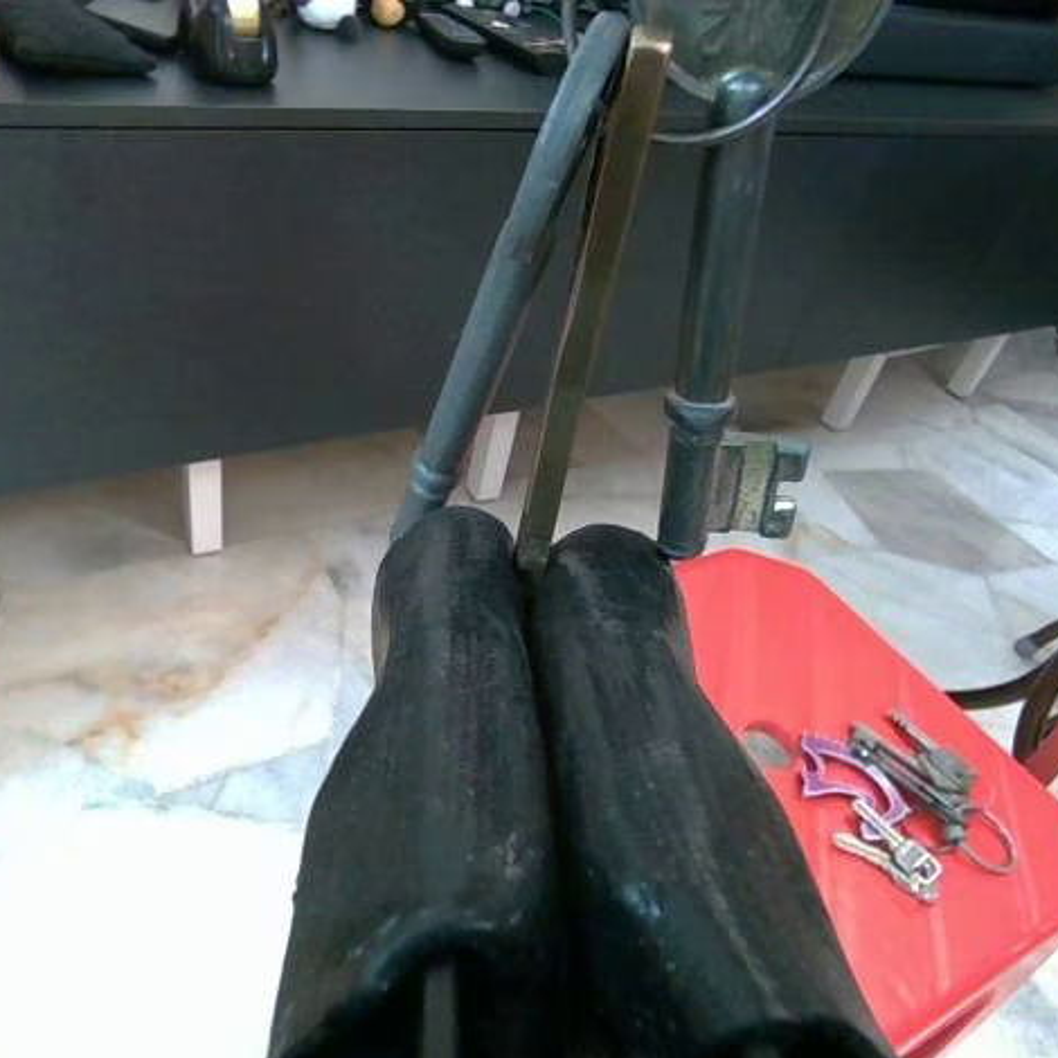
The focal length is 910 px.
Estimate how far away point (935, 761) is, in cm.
45.5
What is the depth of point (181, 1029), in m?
0.71
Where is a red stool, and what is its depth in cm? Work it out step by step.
Pixel: (779, 678)
Edges: (789, 563), (1009, 984)
Span in the image = √((1009 - 789)² + (984 - 563)²) = 475 px
Physical span ≈ 25.5 cm
Depth = focal length · physical span / span in the image = 910 · 25.5 / 475 = 48.9 cm
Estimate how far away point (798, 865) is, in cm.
6.3
